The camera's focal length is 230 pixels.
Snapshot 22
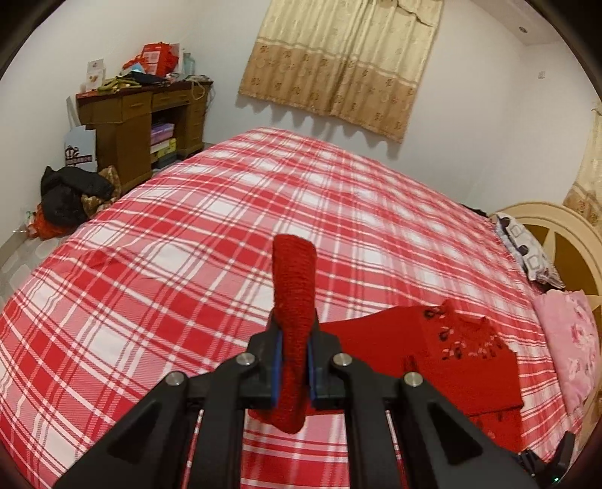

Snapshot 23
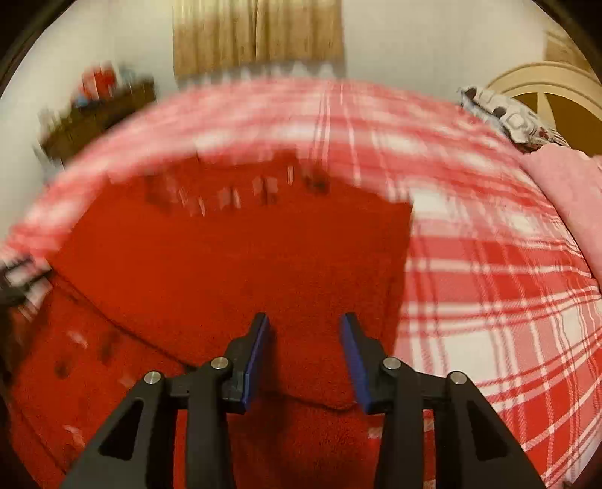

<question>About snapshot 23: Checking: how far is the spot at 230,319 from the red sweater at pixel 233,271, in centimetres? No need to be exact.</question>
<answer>4 centimeters</answer>
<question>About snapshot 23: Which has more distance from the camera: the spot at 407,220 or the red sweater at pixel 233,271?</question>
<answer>the spot at 407,220</answer>
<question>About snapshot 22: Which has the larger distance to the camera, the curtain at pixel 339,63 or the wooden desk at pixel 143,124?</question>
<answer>the curtain</answer>
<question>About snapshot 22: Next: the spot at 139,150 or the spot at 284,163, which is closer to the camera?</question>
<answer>the spot at 284,163</answer>
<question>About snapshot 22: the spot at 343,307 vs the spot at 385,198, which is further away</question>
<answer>the spot at 385,198</answer>
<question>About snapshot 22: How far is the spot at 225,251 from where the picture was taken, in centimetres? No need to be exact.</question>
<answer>36 centimeters</answer>
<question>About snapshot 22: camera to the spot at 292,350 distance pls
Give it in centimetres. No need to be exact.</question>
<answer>9 centimeters</answer>
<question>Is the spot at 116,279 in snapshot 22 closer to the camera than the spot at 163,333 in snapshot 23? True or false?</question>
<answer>false</answer>
